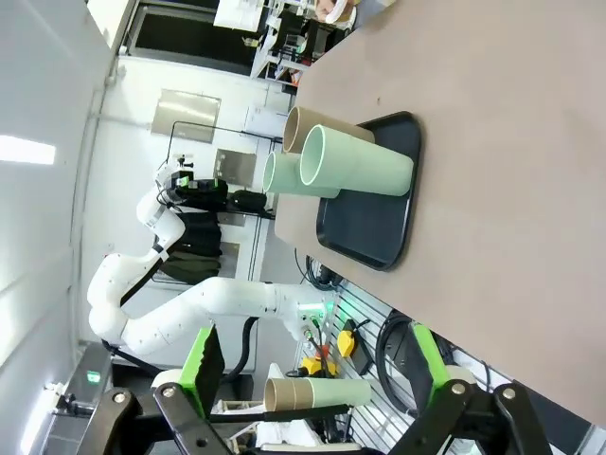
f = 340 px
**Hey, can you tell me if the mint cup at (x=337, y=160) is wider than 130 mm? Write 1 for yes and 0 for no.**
0

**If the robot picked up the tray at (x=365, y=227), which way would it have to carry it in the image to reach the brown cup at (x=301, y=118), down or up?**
Up.

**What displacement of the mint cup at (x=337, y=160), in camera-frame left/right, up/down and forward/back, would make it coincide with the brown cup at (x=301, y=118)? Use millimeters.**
Left 48 mm, then up 99 mm, then forward 114 mm.

